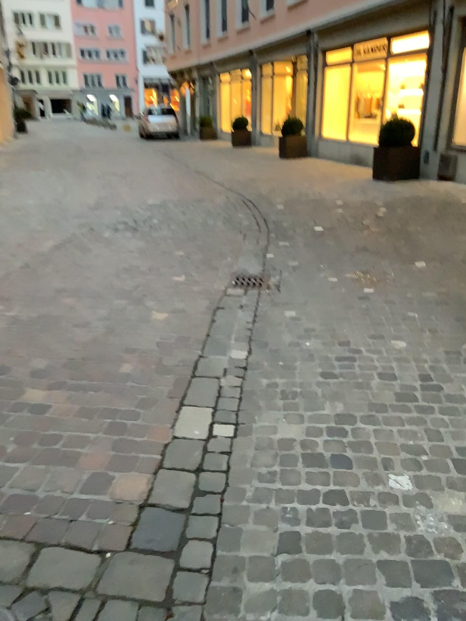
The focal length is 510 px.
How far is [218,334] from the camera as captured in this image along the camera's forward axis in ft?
10.4

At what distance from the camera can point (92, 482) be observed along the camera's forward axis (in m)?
1.86

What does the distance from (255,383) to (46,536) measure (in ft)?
4.12

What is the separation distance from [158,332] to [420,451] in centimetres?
173

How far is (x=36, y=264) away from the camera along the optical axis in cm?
438

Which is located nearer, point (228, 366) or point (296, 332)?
point (228, 366)

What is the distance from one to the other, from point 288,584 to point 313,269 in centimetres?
317

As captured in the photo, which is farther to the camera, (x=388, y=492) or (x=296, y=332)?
(x=296, y=332)

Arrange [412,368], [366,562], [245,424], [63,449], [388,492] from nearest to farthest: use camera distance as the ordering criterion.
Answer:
[366,562], [388,492], [63,449], [245,424], [412,368]

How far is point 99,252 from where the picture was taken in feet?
15.4

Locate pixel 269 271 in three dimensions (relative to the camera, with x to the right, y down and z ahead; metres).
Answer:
(0.32, -0.27, 4.35)

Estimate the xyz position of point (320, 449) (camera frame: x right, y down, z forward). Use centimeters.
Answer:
(36, 59, 206)

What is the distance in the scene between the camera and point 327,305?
3.63 meters

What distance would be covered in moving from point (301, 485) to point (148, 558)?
605mm

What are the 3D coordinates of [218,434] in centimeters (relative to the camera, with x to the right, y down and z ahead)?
(-6, 56, 219)

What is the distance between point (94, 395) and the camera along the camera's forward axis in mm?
2457

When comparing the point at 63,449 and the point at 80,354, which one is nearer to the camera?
the point at 63,449

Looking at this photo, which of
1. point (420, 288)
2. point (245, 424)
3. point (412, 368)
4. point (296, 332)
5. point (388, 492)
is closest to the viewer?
point (388, 492)

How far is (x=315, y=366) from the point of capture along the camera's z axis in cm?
277

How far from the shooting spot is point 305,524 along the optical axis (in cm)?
167

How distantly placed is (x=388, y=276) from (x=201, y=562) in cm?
317

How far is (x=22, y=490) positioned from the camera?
5.96 ft

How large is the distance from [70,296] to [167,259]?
108 centimetres
